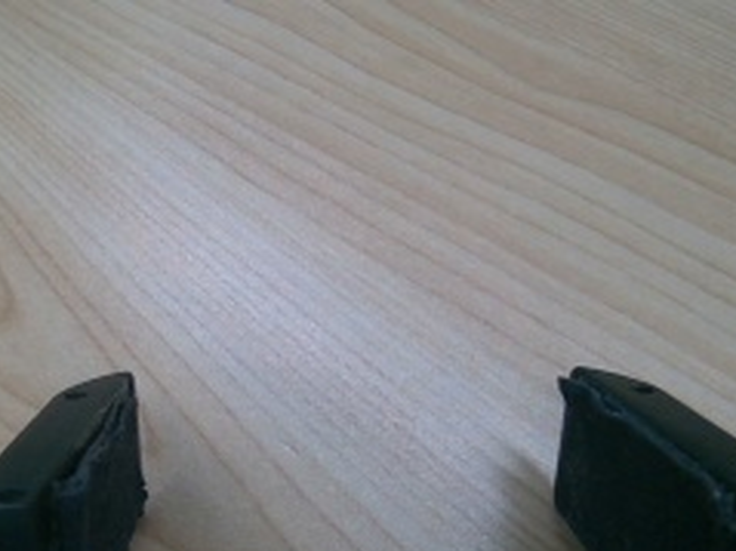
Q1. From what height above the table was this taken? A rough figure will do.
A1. 102 mm

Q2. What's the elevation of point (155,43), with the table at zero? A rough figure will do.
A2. 0 mm

